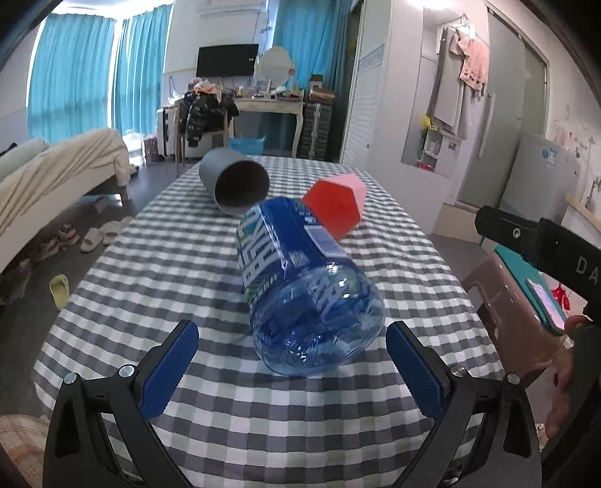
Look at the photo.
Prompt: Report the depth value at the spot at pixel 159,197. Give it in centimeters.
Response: The depth is 30 centimeters.

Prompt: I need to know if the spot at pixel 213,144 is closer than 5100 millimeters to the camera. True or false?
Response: true

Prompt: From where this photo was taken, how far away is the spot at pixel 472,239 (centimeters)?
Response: Depth: 146 centimeters.

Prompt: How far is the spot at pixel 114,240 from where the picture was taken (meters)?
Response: Somewhere near 0.21 meters.

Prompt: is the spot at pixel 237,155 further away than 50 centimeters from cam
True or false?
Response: false

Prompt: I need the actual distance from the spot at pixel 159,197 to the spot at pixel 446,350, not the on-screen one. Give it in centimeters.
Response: 40 centimeters

